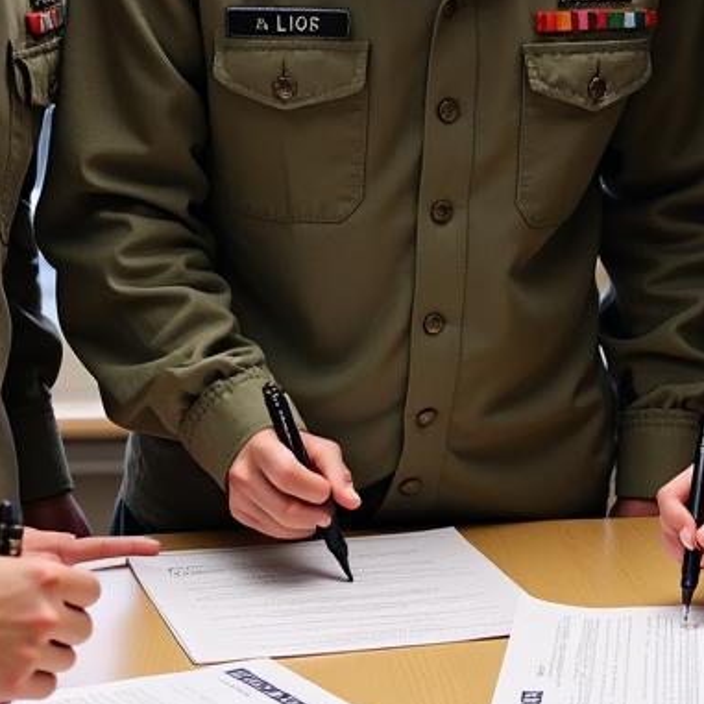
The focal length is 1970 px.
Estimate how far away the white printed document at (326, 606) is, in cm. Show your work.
Opposite edges: (155, 611), (512, 581)
True size ~ 29.7 cm
Size in the image = sqrt((512 - 155)**2 + (611 - 581)**2) = 358 px
Depth = focal length * true size / size in the image = 1970 * 29.7 / 358 = 163.4 cm
